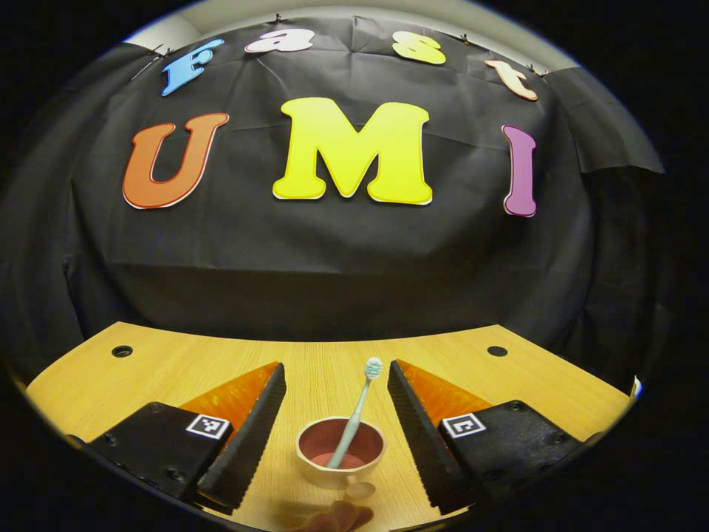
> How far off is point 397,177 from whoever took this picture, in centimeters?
About 47 centimeters.
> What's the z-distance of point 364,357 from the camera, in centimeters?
About 43 centimeters.
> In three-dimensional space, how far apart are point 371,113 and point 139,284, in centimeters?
About 72 centimeters.
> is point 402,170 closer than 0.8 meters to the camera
Yes.
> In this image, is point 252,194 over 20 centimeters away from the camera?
Yes.
